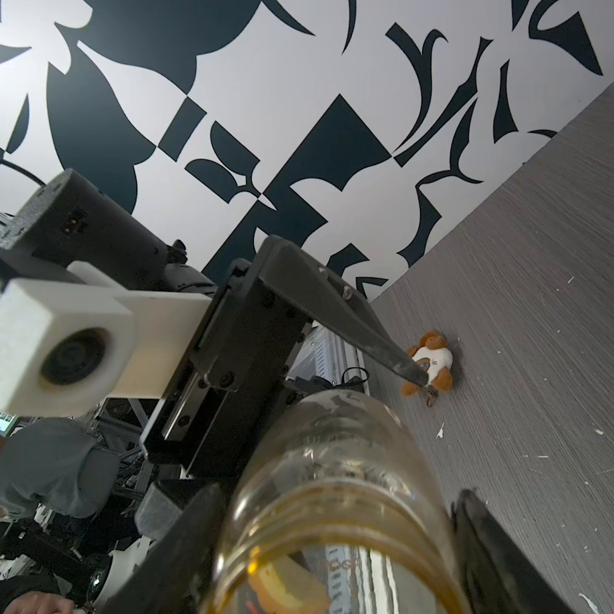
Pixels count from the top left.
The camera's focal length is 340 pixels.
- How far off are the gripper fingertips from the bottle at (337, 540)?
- Approximately 1.0 in.
